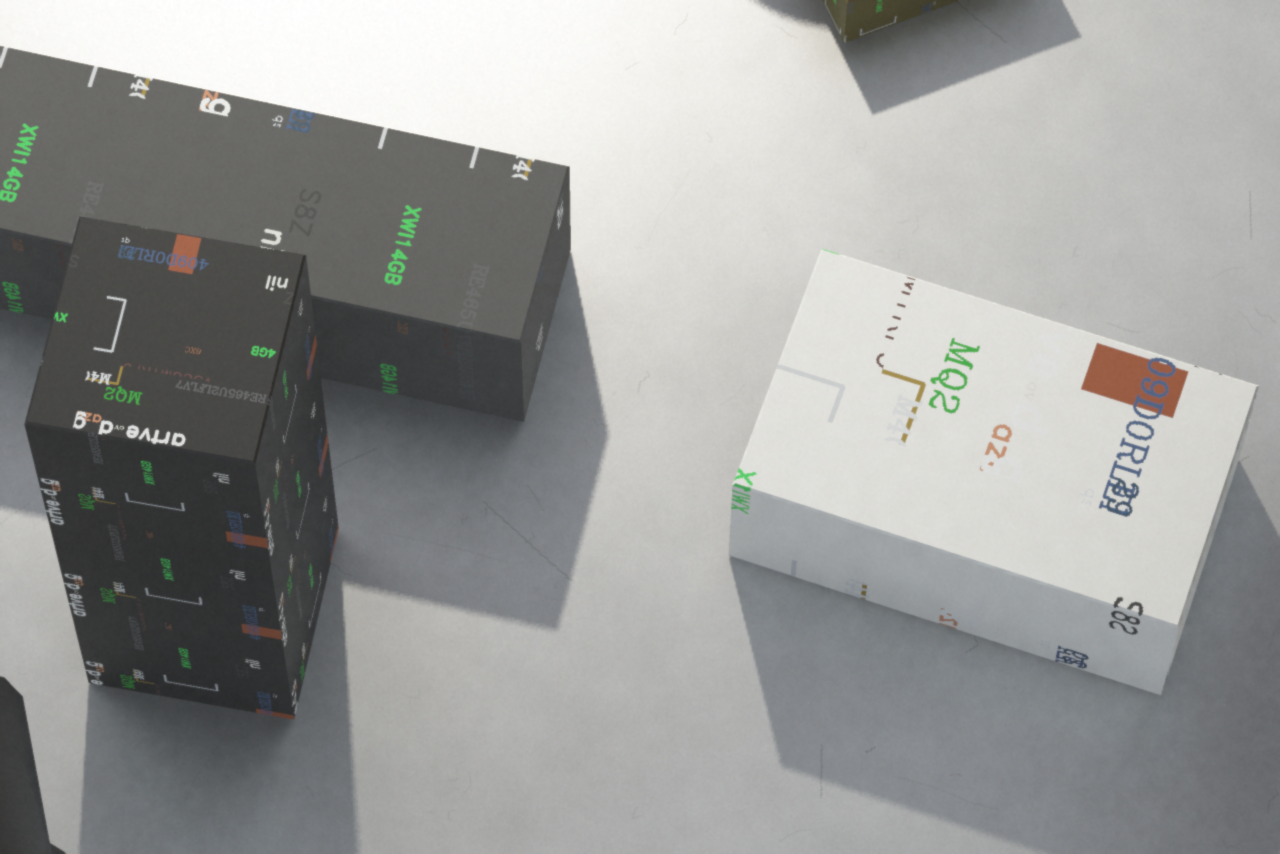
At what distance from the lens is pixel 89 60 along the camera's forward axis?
1802mm

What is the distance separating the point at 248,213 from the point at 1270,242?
362mm

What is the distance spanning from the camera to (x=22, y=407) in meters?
1.744

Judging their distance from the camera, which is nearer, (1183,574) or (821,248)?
(1183,574)

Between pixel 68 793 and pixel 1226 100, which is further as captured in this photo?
pixel 1226 100

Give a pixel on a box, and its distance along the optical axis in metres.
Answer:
(186, 464), 1.517 metres

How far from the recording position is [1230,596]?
5.632ft

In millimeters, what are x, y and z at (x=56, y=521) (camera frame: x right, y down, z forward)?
(-183, 30, 1577)

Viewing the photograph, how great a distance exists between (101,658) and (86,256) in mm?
192

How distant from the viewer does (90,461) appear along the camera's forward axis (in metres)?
1.529

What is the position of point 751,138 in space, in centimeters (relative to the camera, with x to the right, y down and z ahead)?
(4.0, -10.3, 179.1)

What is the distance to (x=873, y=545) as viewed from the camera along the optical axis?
1.672 m

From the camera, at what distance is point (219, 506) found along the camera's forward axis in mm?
1541

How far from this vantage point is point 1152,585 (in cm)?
165.3

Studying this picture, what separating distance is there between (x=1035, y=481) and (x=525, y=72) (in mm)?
261

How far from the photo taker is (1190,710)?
1.699 m

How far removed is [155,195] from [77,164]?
30 millimetres
